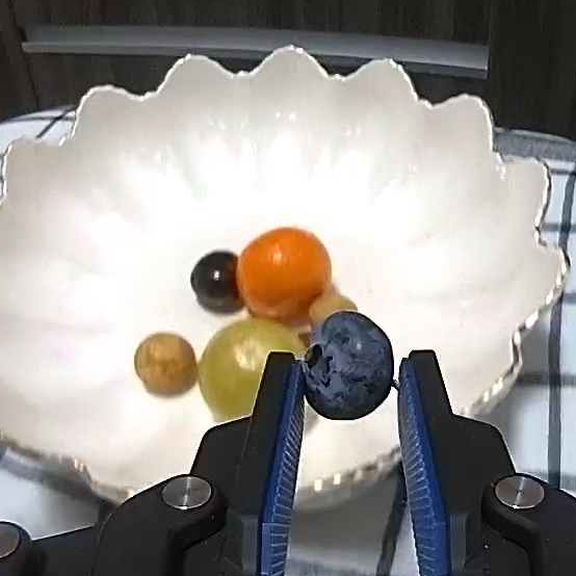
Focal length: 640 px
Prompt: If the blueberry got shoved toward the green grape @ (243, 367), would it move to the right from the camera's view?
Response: no

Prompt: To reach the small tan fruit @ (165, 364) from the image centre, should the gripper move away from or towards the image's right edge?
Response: away from

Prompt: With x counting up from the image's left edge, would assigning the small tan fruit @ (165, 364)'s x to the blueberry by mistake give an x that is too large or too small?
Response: too small

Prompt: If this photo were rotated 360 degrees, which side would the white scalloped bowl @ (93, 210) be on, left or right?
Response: left

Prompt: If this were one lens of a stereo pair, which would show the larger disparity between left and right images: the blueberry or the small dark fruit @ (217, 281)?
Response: the blueberry

